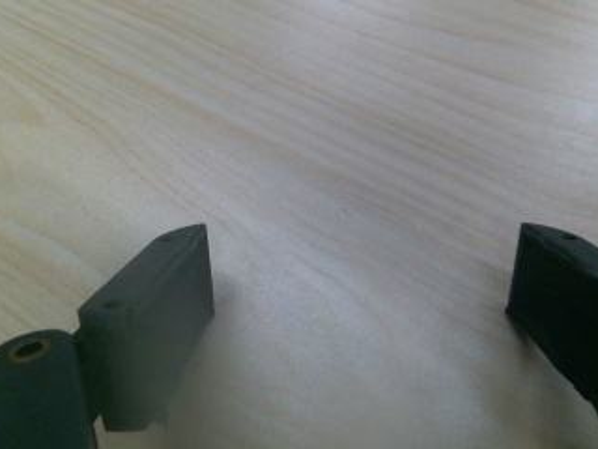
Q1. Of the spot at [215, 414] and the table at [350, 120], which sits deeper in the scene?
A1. table at [350, 120]

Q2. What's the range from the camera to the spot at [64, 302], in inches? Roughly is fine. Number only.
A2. 4

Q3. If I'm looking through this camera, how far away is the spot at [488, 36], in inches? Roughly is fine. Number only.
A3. 6

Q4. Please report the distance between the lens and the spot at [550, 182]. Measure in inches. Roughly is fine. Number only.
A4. 5

